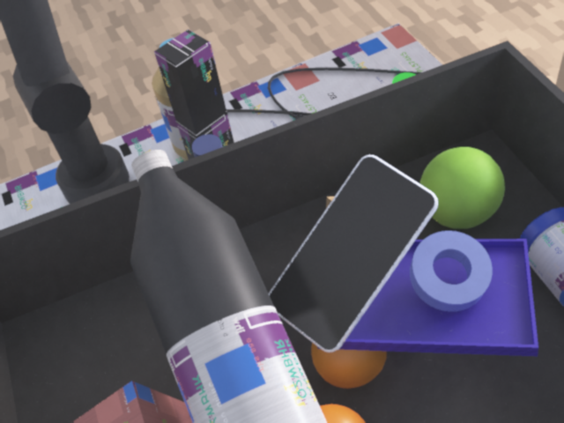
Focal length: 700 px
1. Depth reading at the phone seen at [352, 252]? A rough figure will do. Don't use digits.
five hundred sixty-eight millimetres
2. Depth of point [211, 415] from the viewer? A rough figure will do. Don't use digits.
four hundred seventy-one millimetres
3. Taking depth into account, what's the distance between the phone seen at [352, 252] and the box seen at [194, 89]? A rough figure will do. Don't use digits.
two hundred thirty-eight millimetres
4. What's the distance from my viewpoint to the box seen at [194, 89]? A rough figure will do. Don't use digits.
six hundred eighty millimetres
